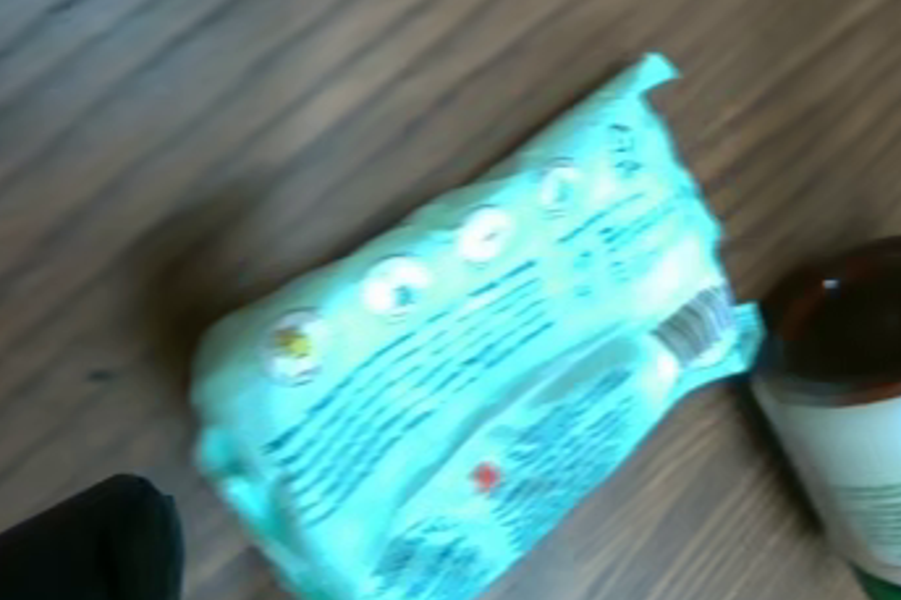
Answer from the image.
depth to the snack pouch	0.162 meters
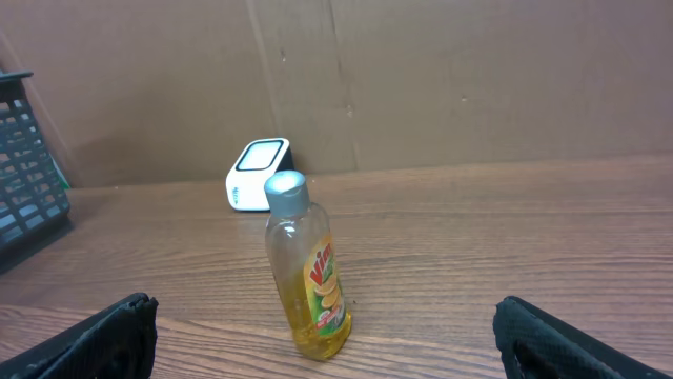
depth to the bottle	0.254 meters
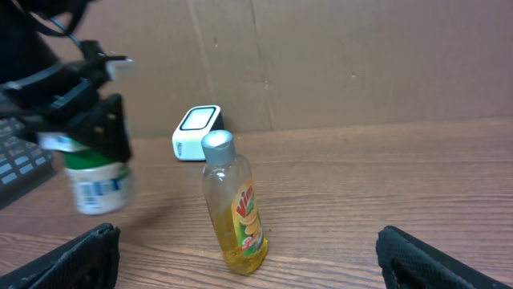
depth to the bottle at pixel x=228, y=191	0.255 meters
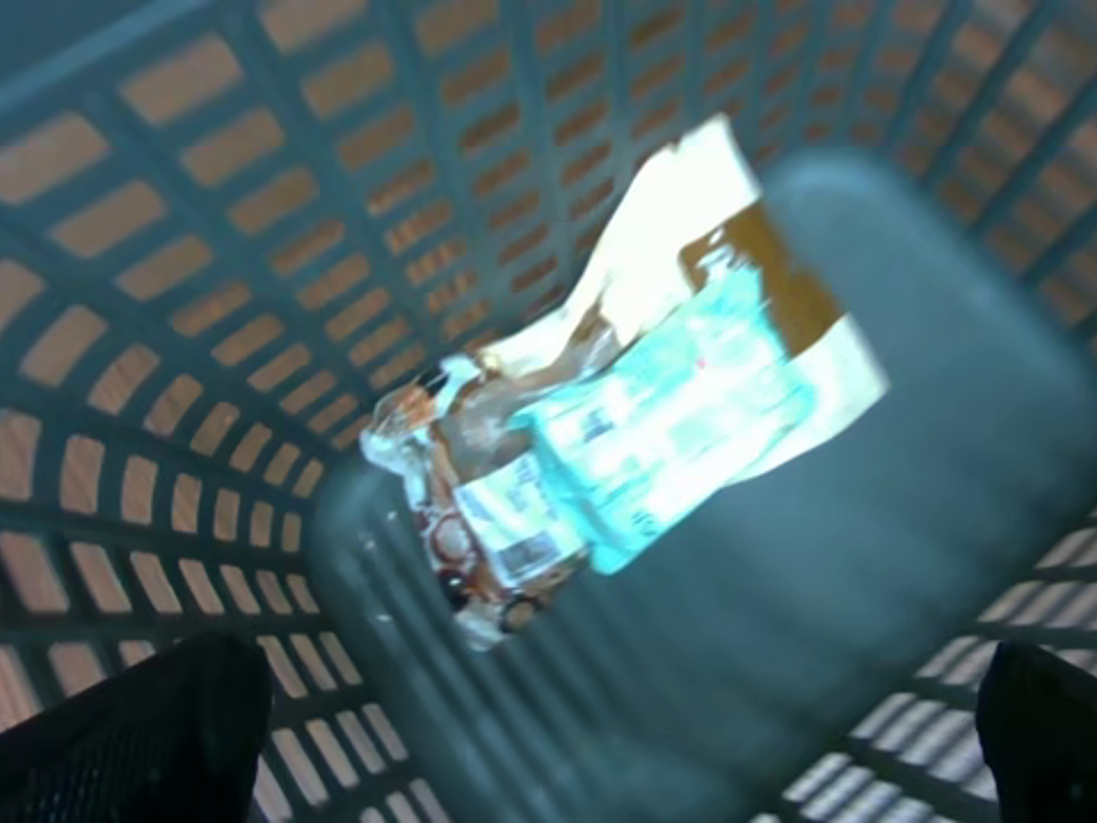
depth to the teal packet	0.306 meters
